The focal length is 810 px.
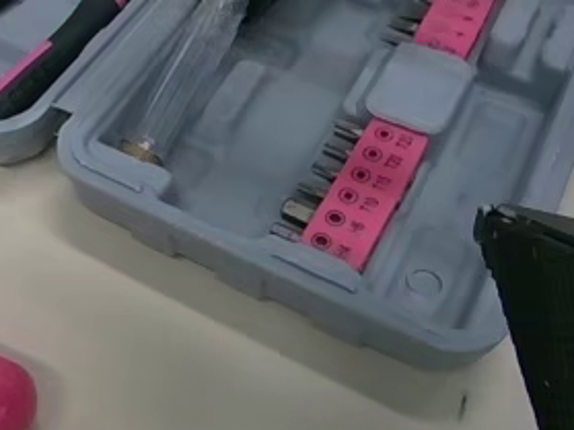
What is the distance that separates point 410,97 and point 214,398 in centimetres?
9.2

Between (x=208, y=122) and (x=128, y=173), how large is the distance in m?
0.037

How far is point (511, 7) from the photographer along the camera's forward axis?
0.809ft

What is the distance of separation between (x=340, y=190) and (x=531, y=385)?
10.8cm

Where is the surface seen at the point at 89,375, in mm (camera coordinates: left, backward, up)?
(48, -196, -39)

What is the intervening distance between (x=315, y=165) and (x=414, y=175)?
0.025 meters

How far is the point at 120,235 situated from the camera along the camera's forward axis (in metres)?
0.218

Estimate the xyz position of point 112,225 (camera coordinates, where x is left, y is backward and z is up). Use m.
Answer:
(0.048, -0.220, -0.003)

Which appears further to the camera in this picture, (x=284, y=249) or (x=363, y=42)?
(x=363, y=42)

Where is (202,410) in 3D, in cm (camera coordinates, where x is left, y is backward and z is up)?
(2.0, -19.3, -4.6)

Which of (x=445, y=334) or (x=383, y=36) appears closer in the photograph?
(x=445, y=334)

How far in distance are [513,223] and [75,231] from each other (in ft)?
0.472

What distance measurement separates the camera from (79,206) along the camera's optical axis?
0.223m

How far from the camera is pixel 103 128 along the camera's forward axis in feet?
0.677

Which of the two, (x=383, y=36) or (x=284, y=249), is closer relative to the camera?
(x=284, y=249)

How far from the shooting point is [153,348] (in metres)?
0.202

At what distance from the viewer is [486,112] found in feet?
0.781

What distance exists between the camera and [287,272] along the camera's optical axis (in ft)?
0.611

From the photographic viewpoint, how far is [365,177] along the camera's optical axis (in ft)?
0.676

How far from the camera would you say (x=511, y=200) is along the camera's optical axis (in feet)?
0.705

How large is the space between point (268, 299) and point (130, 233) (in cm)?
4.2
